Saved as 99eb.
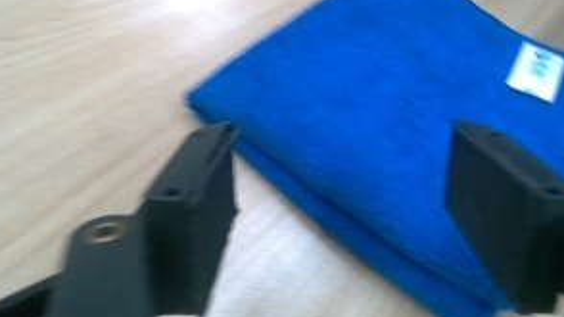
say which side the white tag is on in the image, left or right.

right

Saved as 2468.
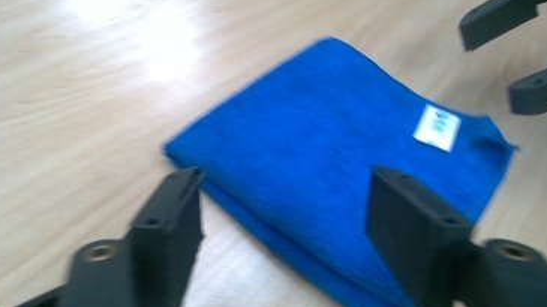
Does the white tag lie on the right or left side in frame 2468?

right

